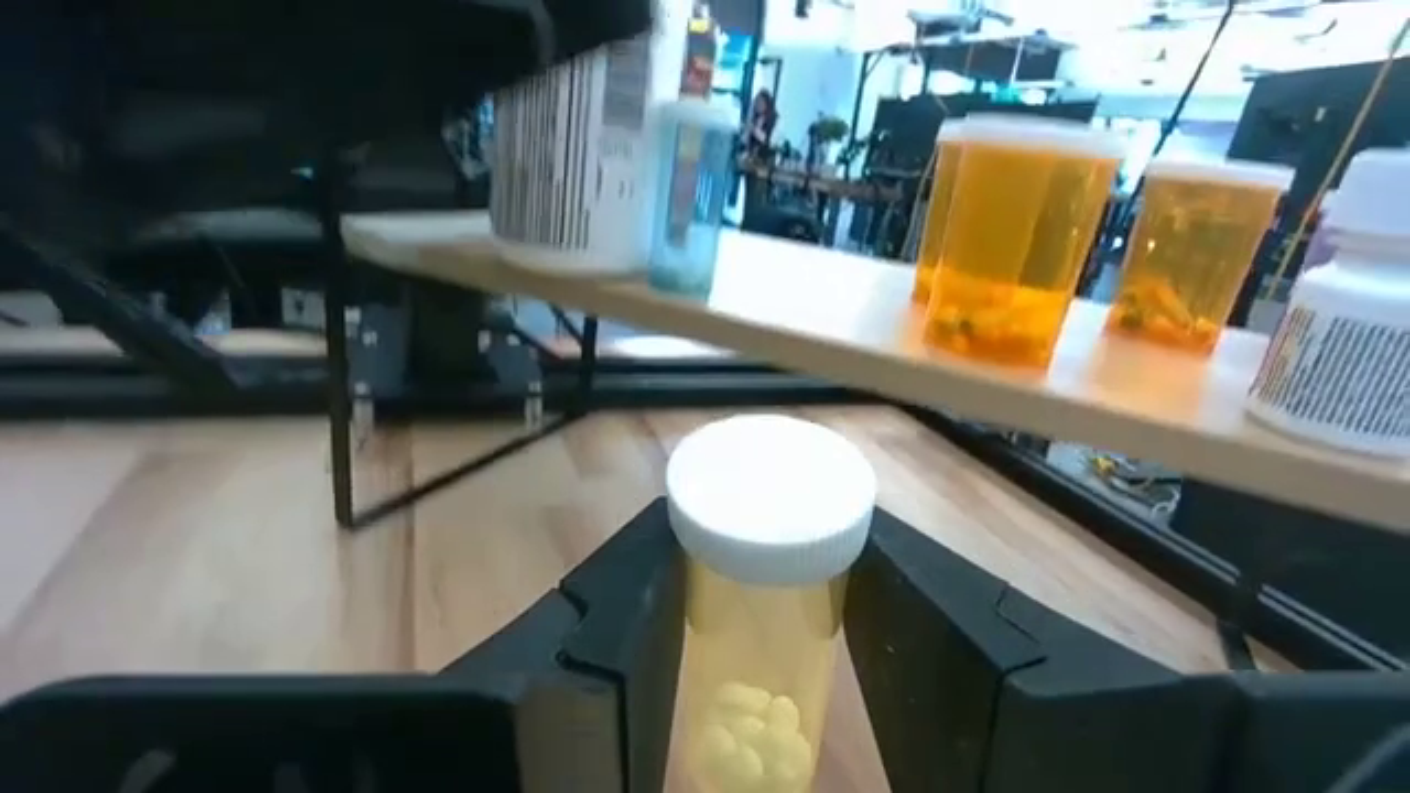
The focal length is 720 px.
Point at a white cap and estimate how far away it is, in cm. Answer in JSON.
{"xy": [772, 481], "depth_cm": 9.1}
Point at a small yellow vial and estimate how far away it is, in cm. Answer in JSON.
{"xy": [1212, 199], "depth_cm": 25.0}
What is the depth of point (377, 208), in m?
0.424
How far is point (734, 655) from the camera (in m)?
0.094
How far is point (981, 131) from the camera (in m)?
0.198
